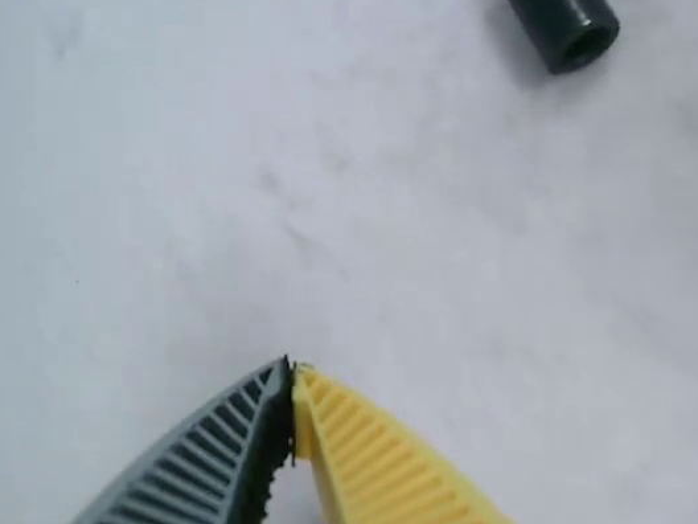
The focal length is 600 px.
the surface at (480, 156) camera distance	16.2 cm
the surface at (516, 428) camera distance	14.5 cm
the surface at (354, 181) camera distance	18.1 cm
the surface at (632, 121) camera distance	14.7 cm
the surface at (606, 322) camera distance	14.0 cm
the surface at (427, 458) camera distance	10.1 cm
